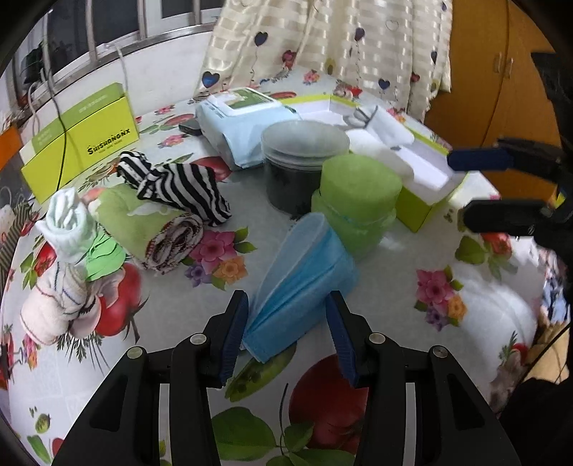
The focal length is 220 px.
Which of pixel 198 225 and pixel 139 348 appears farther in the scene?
pixel 198 225

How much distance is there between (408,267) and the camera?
0.496ft

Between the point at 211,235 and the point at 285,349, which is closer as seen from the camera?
the point at 285,349

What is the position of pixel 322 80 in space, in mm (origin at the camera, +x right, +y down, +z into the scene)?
(91, -388, 426)

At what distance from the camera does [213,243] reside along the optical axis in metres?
0.17

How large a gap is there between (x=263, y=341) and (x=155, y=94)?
0.60m

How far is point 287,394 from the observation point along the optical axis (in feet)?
0.33

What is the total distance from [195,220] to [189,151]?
6.41 inches

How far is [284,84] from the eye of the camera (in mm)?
489

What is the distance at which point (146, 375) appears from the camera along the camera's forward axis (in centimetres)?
5.6

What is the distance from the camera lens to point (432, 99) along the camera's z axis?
0.67 meters

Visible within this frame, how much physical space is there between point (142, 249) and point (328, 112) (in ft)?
1.24

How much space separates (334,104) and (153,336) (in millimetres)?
427

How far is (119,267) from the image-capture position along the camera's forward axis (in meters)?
0.15

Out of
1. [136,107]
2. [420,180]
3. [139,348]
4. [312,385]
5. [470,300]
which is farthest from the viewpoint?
[136,107]

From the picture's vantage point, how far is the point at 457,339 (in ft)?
0.36

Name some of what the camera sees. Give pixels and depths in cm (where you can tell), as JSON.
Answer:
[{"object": "dark lidded tub", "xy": [304, 157], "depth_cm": 14.0}, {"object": "striped cloth", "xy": [179, 182], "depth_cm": 14.0}, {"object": "green jar", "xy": [358, 200], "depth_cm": 11.2}, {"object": "folded blue face mask", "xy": [300, 286], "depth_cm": 11.2}, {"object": "curtain", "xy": [322, 43]}, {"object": "green towel", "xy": [149, 225], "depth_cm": 13.0}]

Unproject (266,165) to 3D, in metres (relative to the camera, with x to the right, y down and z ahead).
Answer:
(-0.014, -0.057, 0.160)
